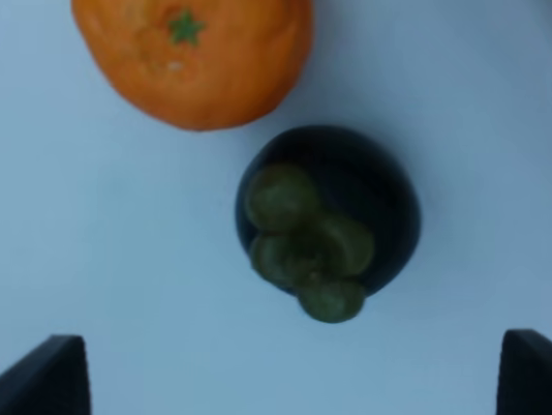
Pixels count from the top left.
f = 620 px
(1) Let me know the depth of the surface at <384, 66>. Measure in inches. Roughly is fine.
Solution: The depth is 9 in.
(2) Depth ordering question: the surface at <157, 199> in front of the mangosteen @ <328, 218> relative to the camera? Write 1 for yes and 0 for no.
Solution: 0
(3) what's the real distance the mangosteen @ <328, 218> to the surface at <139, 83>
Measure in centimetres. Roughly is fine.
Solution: About 7 cm.
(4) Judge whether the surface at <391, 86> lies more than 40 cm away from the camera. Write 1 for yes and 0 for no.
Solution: 0
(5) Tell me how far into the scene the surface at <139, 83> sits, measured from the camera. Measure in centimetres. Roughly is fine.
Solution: Somewhere near 18 cm.
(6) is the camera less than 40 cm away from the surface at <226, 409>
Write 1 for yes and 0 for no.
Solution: 1
